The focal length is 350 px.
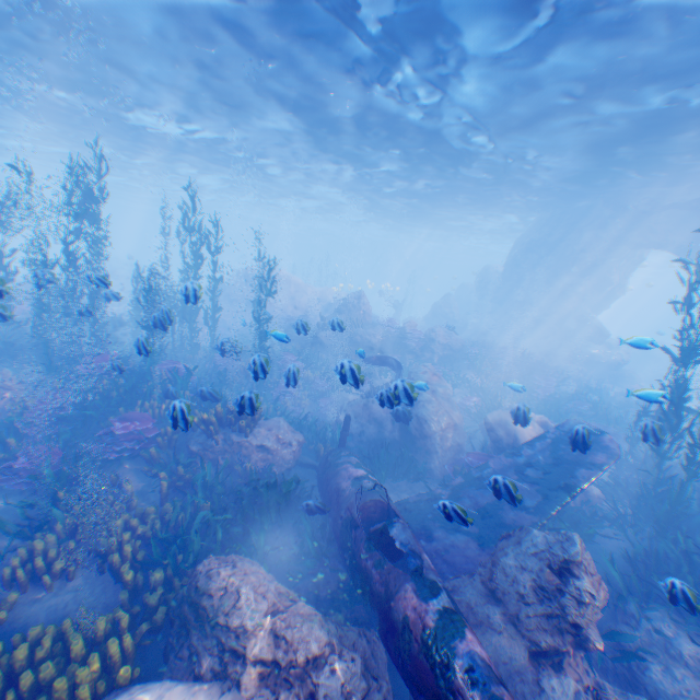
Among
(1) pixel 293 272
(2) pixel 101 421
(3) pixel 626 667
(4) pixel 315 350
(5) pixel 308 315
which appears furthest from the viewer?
(1) pixel 293 272

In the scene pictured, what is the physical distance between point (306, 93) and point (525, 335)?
24.4 metres

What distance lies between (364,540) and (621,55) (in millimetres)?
14329

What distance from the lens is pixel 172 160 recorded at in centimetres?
2745

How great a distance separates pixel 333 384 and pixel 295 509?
11.3 metres

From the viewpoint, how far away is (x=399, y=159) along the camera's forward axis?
20656 mm

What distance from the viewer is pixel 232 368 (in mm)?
18078

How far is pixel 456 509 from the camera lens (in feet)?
16.6

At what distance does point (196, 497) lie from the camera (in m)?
7.13

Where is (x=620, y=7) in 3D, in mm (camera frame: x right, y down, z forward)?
(6447, -8167, 8336)

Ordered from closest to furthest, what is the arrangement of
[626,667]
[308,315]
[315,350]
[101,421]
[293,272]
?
[626,667]
[101,421]
[315,350]
[308,315]
[293,272]

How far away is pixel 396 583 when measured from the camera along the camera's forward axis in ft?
15.8

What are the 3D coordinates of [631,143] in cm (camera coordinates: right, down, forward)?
(1215, -889, 1509)

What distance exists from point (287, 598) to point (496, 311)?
3338 cm

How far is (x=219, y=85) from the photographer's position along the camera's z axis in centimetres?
1464

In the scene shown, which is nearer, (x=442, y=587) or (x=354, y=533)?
(x=442, y=587)

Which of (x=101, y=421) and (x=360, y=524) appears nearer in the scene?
(x=360, y=524)

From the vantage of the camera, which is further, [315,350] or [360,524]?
[315,350]

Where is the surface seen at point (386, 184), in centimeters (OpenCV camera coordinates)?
(277, -1253, 2647)

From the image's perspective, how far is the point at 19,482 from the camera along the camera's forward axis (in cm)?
801

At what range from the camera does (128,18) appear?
1104 cm

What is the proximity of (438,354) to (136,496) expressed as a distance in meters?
16.6

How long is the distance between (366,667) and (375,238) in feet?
212
